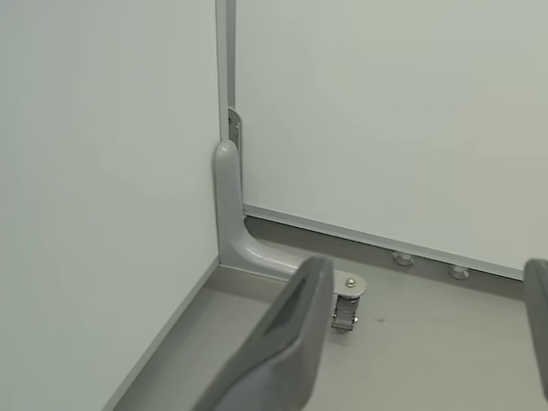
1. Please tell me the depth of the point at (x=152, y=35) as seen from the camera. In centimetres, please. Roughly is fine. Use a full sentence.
In camera coordinates, the point at (x=152, y=35) has a depth of 42 centimetres.
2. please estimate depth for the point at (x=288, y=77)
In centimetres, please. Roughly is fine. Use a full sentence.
The point at (x=288, y=77) has a depth from the camera of 63 centimetres.
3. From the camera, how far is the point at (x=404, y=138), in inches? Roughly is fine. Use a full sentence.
From where the picture was taken, the point at (x=404, y=138) is about 25 inches away.
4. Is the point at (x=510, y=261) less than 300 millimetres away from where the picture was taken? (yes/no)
no
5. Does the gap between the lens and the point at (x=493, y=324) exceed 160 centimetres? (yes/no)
no
